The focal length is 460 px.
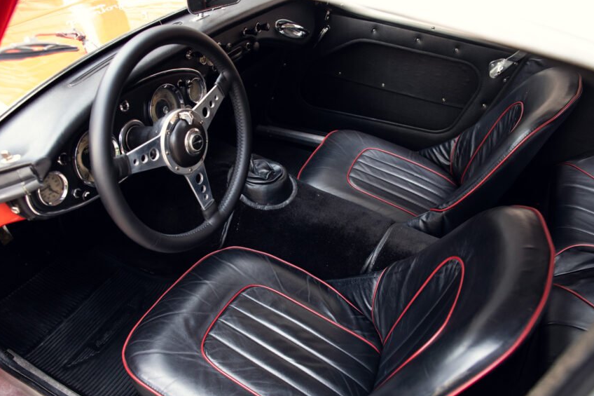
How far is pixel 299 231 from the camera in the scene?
1.71 metres

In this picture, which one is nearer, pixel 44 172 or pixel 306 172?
pixel 44 172

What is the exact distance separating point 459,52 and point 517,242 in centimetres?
160

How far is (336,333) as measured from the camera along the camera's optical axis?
1.29 metres

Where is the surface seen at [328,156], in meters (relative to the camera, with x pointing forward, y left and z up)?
(2.07, -0.14, 0.18)

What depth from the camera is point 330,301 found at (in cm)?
140

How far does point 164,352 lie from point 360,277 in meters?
0.63

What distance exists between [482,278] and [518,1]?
497 millimetres

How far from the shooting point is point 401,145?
8.10 ft

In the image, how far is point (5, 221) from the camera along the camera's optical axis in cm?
106

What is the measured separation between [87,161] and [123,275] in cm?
78

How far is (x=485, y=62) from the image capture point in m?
2.17

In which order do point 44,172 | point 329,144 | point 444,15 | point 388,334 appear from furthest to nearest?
point 329,144
point 388,334
point 44,172
point 444,15

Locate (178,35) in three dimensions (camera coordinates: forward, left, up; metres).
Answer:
(1.14, 0.29, 0.40)

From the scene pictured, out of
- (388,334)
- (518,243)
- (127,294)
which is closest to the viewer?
(518,243)

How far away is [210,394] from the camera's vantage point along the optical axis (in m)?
1.11

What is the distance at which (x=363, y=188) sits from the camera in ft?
6.33

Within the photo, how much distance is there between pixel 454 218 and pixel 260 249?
0.71 m

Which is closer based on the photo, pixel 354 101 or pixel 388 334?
pixel 388 334

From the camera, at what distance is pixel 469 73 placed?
2.22m

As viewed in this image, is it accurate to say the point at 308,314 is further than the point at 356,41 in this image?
No

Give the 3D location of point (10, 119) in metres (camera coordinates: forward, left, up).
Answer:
(1.09, 0.69, 0.19)

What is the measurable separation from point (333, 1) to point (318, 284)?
1.05 m
